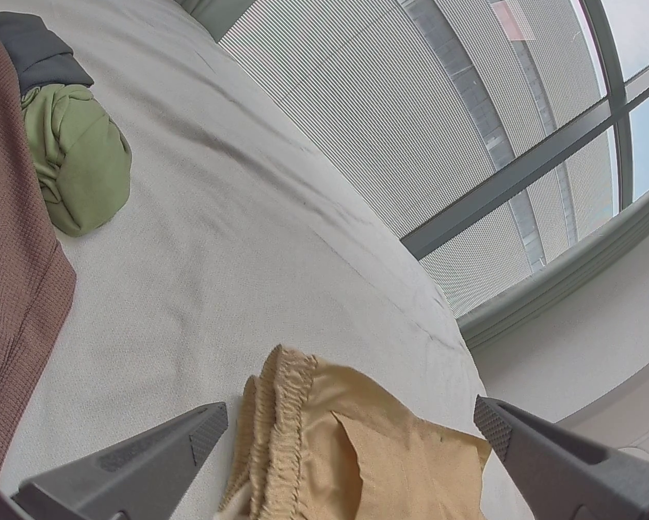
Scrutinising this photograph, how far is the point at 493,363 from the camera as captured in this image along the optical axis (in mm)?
1697

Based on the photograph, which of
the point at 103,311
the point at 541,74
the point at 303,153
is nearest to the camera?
the point at 103,311

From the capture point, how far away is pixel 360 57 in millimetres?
928

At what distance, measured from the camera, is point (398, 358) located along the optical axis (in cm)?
45.2

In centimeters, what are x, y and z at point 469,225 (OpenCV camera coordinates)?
(78.0, -19.3, 131.4)

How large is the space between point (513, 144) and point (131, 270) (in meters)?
1.64

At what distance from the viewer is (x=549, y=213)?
4.204 ft

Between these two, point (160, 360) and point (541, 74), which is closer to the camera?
point (160, 360)

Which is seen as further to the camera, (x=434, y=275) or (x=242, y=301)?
(x=434, y=275)

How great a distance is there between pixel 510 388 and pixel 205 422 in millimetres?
2177

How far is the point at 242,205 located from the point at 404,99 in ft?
3.44

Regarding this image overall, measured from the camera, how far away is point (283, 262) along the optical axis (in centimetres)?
34.9

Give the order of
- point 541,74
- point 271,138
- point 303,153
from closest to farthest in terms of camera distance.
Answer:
point 271,138 → point 303,153 → point 541,74

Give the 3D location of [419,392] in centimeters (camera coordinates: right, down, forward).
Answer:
(17.1, 24.2, 43.6)

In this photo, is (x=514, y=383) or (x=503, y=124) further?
(x=514, y=383)

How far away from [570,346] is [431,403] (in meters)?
1.81

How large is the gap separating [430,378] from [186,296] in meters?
0.52

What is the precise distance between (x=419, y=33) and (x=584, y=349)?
84.43 inches

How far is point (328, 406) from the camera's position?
7.77 inches

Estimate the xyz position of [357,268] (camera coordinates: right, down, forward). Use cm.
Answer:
(6.8, 1.7, 55.3)

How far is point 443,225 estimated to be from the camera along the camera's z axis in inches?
53.44

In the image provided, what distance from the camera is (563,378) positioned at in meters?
1.30

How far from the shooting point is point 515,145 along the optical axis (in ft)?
3.83
